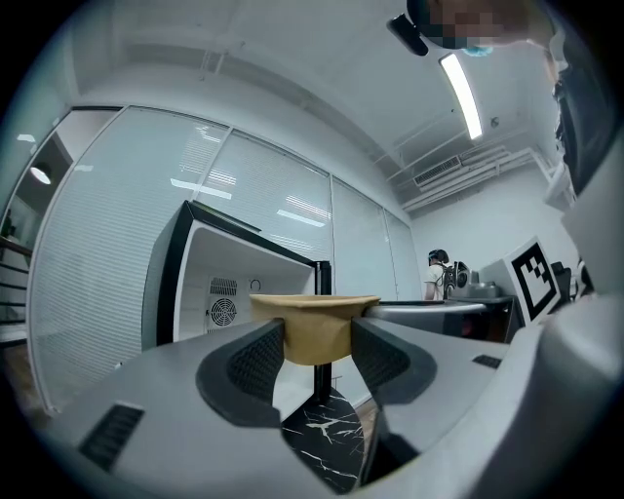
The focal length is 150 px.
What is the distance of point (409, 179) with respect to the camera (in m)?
2.640

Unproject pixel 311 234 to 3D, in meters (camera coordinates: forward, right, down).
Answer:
(1.182, -0.026, -0.107)

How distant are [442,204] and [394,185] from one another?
1.092m

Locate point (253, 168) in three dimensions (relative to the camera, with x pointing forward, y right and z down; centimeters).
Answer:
(103.0, -48.8, -63.0)

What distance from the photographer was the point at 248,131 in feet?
3.447

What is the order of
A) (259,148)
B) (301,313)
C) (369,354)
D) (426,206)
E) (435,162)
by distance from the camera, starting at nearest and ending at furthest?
(369,354) → (301,313) → (259,148) → (435,162) → (426,206)

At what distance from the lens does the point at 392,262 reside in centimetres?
186.2

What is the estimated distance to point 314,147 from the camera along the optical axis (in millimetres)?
1545

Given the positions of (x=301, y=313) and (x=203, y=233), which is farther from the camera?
(x=203, y=233)

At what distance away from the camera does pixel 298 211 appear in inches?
46.28

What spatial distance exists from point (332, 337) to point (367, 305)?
0.113 feet

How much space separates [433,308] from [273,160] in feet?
4.727

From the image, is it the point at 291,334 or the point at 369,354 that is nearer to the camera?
the point at 369,354

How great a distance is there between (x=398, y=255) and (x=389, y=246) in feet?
0.875

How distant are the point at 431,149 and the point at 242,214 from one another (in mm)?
3283

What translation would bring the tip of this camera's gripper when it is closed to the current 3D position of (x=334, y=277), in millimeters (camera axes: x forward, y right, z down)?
(1080, 158, 192)

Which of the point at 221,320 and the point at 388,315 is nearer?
the point at 388,315

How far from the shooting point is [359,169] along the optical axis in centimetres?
204.7

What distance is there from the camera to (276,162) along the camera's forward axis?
3.899 feet

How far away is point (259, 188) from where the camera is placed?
1.024 m

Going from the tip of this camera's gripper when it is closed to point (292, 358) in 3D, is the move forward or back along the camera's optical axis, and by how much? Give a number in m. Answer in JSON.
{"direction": "back", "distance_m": 0.019}

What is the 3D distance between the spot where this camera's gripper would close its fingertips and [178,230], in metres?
0.211

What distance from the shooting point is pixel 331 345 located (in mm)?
90

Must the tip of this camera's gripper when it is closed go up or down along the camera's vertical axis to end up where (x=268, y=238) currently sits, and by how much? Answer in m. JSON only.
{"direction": "up", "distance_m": 0.116}

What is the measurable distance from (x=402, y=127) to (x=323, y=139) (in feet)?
4.540

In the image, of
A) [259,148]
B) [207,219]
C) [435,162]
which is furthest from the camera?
[435,162]

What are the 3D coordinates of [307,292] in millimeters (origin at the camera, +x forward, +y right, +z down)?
(465, -23, 148)
